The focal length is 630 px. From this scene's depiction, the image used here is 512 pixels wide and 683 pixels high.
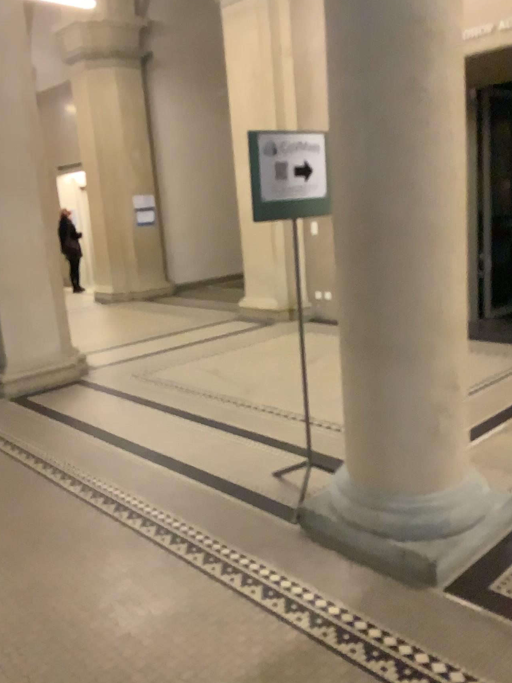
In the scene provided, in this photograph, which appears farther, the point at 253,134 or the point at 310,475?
the point at 310,475

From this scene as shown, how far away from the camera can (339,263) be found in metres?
2.56

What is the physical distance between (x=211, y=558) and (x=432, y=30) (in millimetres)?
2266

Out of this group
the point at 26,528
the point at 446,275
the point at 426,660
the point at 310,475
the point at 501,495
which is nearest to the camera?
the point at 426,660

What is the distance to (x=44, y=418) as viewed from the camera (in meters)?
4.79

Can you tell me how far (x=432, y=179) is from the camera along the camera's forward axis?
2.35 metres

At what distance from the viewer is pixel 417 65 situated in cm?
224

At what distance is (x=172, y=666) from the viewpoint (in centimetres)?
212

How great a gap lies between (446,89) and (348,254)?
0.70 metres

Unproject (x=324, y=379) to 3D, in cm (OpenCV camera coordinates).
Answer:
(54, 30, 494)

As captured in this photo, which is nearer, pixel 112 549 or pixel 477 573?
pixel 477 573

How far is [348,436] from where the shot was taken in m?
2.71

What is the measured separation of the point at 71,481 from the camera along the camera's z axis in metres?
3.67

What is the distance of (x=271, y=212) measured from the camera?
2.91m

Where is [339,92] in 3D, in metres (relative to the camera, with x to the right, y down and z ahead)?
(0.32, -0.94, 2.36)

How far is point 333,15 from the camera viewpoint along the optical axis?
229 cm

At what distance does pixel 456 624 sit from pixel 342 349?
109 centimetres

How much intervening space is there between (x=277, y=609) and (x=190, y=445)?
5.95ft

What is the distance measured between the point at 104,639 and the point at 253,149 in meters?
2.06

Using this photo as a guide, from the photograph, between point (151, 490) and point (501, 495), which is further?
point (151, 490)

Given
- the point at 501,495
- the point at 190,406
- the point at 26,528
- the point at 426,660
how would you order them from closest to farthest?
the point at 426,660 < the point at 501,495 < the point at 26,528 < the point at 190,406

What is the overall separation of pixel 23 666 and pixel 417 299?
1.91m

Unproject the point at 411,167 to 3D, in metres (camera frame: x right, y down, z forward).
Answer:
(0.58, -0.64, 2.31)
